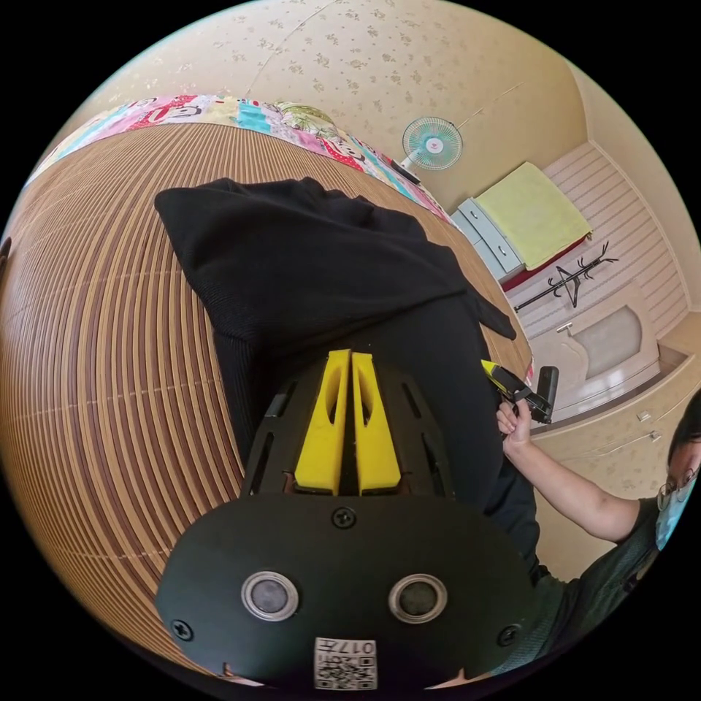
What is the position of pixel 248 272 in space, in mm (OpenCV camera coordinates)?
(-92, -73, 156)

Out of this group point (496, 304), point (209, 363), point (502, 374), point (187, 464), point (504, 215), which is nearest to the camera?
point (187, 464)

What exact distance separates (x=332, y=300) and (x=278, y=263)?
2.66 inches

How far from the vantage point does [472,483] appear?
267 mm

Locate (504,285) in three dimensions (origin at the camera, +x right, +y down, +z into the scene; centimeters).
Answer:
(188.1, -90.7, 208.7)

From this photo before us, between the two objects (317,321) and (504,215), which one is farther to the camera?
(504,215)

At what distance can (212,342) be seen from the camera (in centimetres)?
14.4

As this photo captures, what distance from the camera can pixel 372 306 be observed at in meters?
0.250

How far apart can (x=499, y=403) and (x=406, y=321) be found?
15.24 inches

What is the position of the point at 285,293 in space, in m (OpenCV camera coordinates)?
(-0.063, -0.057, 0.174)

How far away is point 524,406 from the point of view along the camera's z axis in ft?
1.282

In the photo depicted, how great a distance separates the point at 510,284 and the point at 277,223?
2924 millimetres

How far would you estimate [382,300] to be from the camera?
0.272 meters

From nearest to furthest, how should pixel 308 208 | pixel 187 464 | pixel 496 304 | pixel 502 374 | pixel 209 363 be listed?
pixel 187 464 < pixel 209 363 < pixel 308 208 < pixel 502 374 < pixel 496 304

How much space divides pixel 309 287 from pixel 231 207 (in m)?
0.118

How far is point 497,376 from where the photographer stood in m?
0.419

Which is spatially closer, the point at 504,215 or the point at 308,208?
the point at 308,208

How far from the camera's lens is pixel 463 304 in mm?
471

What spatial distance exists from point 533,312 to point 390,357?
3.020m

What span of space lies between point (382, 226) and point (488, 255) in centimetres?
232.3

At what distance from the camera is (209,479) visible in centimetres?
10.6

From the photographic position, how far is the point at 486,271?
1.020m

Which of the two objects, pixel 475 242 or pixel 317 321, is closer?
pixel 317 321
